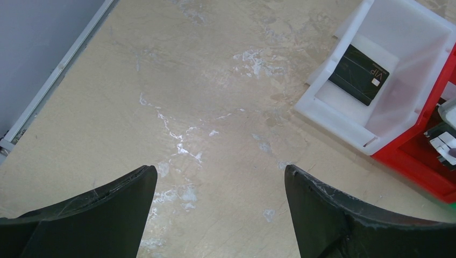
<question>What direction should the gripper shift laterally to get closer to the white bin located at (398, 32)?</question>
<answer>right</answer>
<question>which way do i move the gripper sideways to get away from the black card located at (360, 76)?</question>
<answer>left</answer>
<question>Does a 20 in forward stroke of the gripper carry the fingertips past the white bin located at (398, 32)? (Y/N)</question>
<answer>Y</answer>
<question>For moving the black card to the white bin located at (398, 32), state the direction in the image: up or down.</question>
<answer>up</answer>
